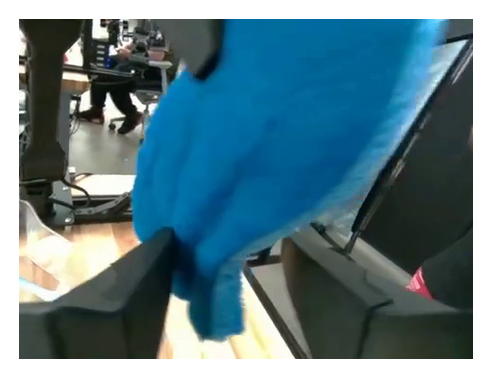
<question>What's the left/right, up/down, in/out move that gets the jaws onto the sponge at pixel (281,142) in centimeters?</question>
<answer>right 0.6, up 4.3 and back 3.1</answer>
